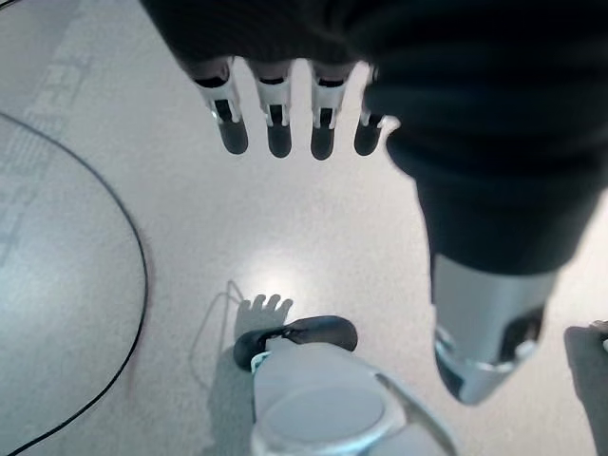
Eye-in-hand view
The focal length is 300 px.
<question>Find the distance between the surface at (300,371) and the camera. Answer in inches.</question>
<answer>approx. 8.9 in</answer>
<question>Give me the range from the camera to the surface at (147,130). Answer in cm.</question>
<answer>approx. 47.9 cm</answer>
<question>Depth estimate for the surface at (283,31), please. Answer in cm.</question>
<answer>approx. 6.3 cm</answer>
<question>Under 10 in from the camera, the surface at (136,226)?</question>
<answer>no</answer>
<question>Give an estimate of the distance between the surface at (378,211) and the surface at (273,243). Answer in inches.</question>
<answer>approx. 6.9 in</answer>
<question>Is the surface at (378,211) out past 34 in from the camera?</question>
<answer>no</answer>
